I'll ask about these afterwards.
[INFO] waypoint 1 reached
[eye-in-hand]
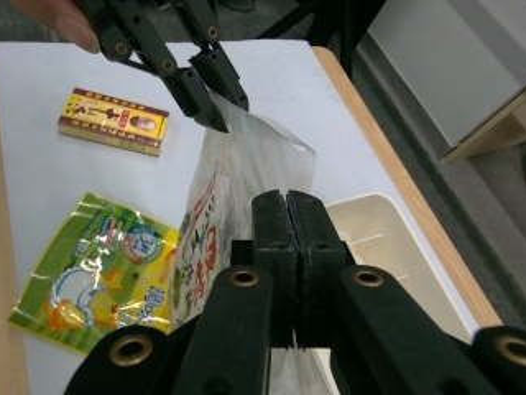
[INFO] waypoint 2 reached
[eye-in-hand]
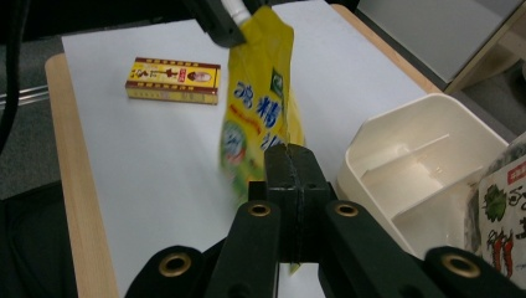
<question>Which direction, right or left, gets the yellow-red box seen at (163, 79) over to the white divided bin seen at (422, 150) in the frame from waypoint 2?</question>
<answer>right</answer>
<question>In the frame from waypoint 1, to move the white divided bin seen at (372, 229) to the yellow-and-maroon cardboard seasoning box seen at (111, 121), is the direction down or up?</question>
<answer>up</answer>
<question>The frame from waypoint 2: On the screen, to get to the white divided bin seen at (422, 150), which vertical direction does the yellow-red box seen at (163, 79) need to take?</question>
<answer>down</answer>
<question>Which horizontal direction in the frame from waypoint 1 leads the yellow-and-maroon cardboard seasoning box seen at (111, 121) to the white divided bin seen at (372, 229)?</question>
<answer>right</answer>
